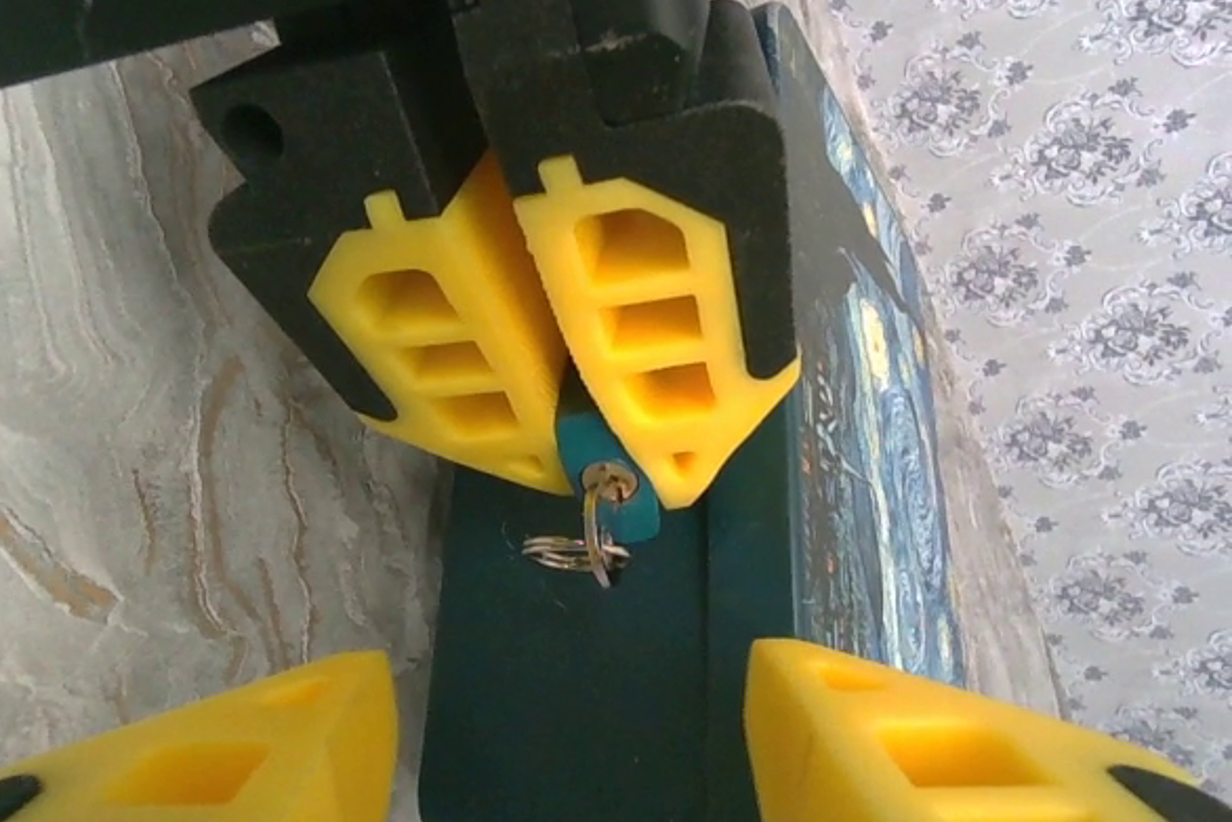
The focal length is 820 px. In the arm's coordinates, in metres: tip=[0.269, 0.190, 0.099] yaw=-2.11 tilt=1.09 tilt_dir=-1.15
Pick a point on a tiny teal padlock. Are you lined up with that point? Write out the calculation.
Tiny teal padlock: pixel (617, 490)
Spot straight below the gripper: (218, 691)
Gap right in the picture ~ 0.017 m
Gap up in the picture ~ 0.026 m
Picture right, in the arm's axes = (cos(yaw), sin(yaw)) = (cos(-2.11), sin(-2.11)) = (-0.513, -0.858)
Picture up, in the arm's axes = (-sin(yaw), cos(yaw)) = (0.858, -0.513)
Move = gap right * picture right + gap up * picture up = 0.017 * (-0.513, -0.858) + 0.026 * (0.858, -0.513) = (0.014, -0.028) m
New position = tip + move = (0.269, 0.190) + (0.014, -0.028) = (0.283, 0.162) m
Length of the move = sqrt(0.014**2 + (-0.028)**2) = 0.031 m
Lined up (within 0.02 m)? 0.031 >= 0.02, so no
